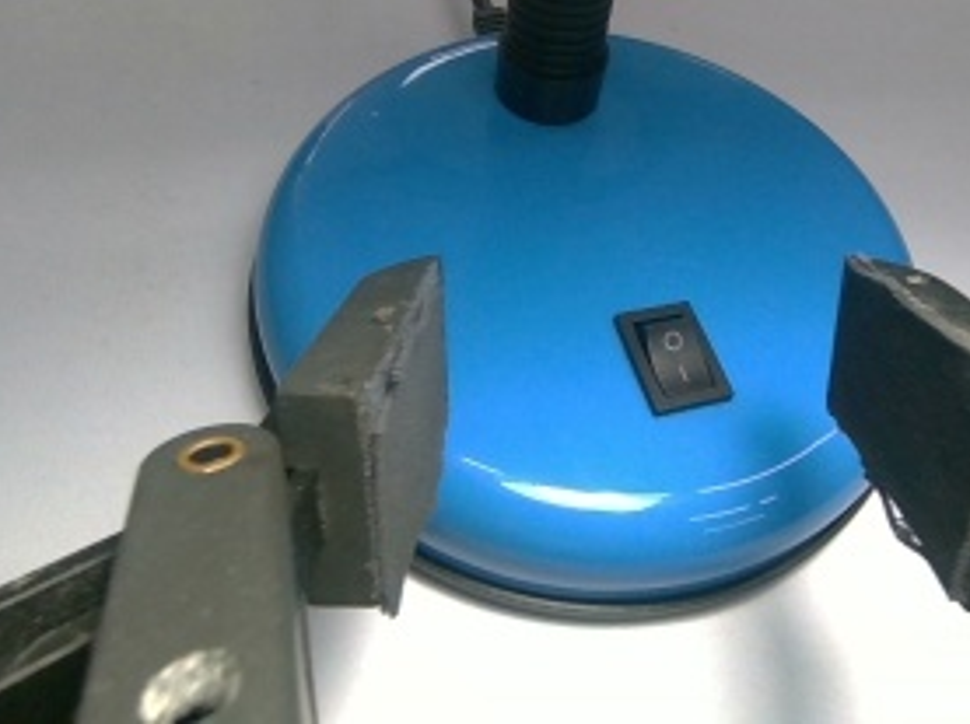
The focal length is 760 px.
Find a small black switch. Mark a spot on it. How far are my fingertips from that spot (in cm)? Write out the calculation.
Where the fingertips would meet: pixel (631, 318), depth ≈ 11.2 cm
Small black switch: pixel (663, 337), depth ≈ 13.7 cm
Ahead = object depth − fingertip depth = 13.7 − 11.2 = 2.5 cm
Right of the fingertips ≈ 0.8 cm
Down from the fingertips ≈ 0.4 cm
Distance = √(ahead² + right² + down²) = √(2.5² + 0.8² + 0.4²) = 2.7 cm
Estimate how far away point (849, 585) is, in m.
0.140
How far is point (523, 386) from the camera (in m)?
0.131
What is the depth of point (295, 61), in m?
0.209
